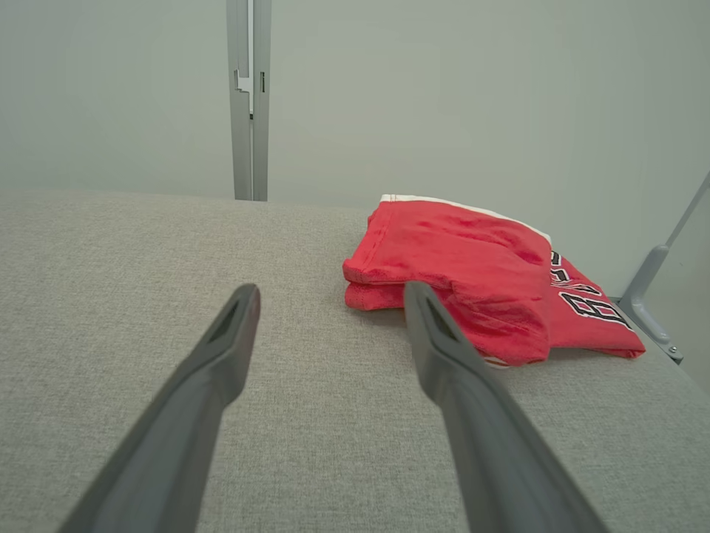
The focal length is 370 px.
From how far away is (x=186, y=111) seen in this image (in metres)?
0.63

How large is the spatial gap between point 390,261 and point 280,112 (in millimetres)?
491

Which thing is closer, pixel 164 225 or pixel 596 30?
pixel 164 225

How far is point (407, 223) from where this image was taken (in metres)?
0.32

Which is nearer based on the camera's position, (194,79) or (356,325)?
(356,325)

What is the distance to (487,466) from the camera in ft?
0.21

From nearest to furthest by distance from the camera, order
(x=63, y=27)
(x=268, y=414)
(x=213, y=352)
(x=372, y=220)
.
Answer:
1. (x=213, y=352)
2. (x=268, y=414)
3. (x=372, y=220)
4. (x=63, y=27)

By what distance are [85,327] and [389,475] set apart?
0.23 m

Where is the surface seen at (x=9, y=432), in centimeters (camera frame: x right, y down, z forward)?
(-19.0, 9.2, 17.5)

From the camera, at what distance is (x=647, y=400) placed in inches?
11.60

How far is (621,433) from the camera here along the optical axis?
0.26m

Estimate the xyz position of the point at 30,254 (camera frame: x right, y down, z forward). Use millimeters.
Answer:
(-298, -11, 299)

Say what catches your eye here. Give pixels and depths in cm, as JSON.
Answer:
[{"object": "garment", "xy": [474, 275], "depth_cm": 25.6}]

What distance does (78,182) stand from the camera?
26.20 inches

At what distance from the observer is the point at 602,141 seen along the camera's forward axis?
762 mm

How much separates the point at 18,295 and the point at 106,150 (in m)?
0.50

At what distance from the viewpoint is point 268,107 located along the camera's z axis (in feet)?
2.12

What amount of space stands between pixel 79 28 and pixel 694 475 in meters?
0.90
